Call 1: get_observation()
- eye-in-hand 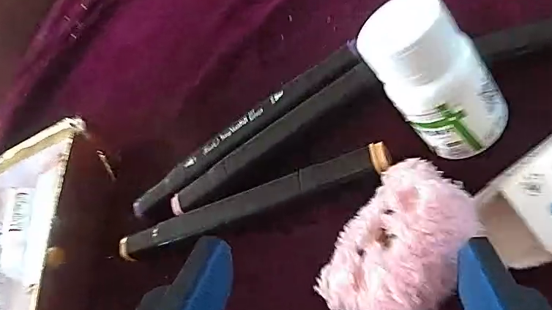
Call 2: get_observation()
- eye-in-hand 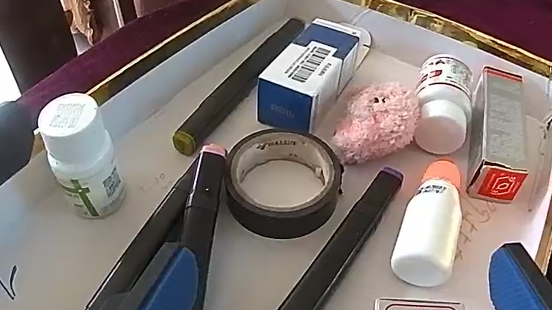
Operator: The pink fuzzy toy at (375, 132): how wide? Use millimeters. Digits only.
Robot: 46
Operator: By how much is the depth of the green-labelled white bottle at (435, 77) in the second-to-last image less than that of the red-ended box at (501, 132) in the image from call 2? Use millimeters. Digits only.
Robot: 106
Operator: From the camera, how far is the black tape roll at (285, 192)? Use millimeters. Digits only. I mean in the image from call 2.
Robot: 229
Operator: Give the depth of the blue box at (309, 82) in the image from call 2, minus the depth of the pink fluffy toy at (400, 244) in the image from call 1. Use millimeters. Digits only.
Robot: 119
